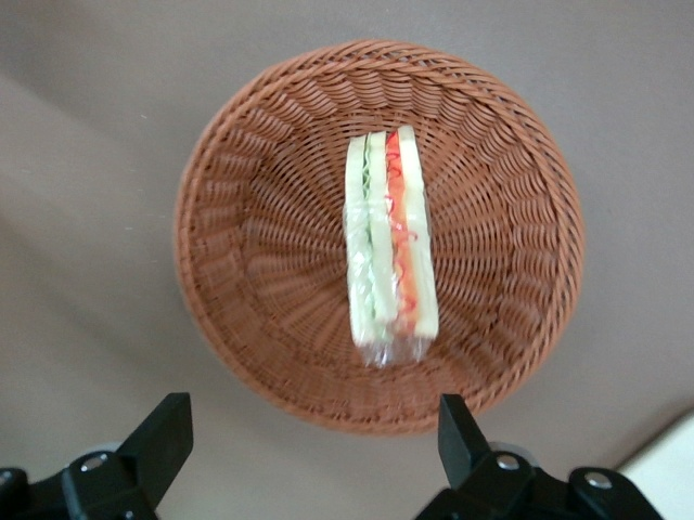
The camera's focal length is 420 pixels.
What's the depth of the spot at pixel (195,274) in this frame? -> 32.7 cm
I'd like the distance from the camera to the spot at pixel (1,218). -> 39.0 cm
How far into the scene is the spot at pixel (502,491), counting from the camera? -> 9.3 cm
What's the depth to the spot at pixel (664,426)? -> 36.9 cm
